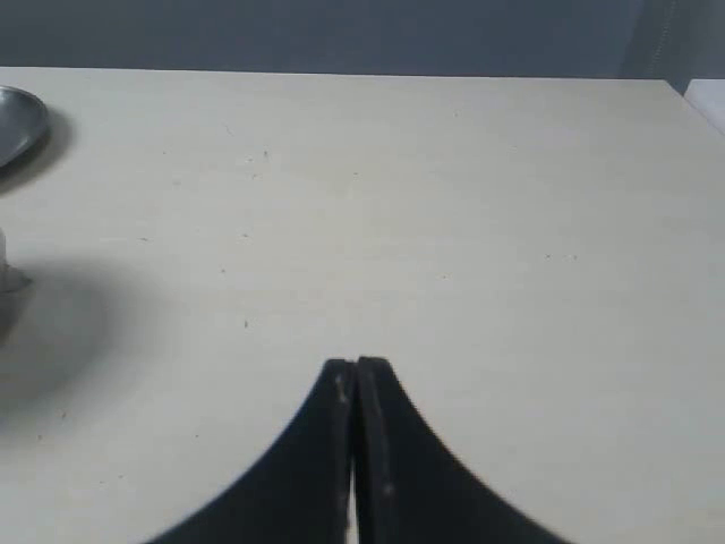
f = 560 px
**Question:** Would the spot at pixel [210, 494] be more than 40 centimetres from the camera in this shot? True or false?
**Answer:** False.

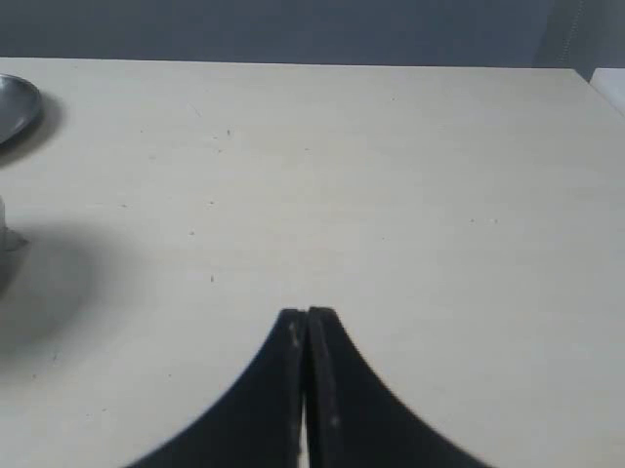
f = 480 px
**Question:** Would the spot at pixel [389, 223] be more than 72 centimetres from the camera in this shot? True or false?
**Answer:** False.

